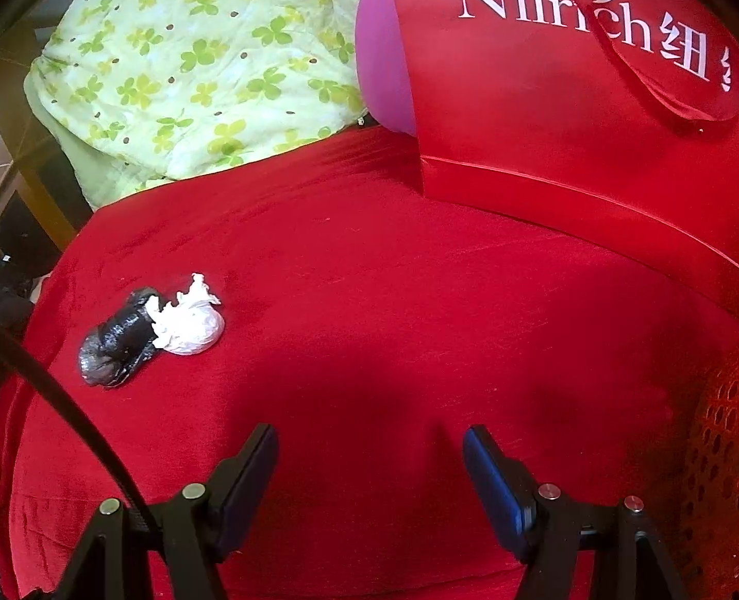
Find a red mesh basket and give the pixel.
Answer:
(729, 442)

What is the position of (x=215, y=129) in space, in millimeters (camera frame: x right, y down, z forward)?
(-343, -403, 587)

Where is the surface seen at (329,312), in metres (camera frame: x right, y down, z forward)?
(-0.026, 0.008, 0.204)

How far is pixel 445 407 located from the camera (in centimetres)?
14.5

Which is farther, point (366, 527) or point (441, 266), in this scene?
point (441, 266)

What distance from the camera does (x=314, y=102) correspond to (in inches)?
23.66

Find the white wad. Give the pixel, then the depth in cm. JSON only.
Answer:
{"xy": [189, 324], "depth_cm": 19.3}

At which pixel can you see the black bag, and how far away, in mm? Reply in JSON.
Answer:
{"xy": [115, 345], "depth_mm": 220}

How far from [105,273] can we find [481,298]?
57.0 centimetres

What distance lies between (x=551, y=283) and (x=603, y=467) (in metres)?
0.117

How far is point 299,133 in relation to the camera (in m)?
0.606

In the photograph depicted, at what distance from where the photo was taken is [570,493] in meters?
0.100

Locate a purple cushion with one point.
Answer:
(384,66)

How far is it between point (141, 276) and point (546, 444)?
19.14 inches

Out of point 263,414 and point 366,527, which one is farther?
point 263,414

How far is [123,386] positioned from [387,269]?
10.45 inches

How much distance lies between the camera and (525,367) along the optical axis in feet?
0.487

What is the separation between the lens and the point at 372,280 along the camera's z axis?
214mm

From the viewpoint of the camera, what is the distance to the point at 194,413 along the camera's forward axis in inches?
7.06

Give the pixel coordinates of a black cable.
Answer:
(53,386)

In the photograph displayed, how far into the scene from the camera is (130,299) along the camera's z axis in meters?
0.249

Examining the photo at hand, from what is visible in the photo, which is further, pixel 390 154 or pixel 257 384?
pixel 390 154

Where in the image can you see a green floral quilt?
[197,76]
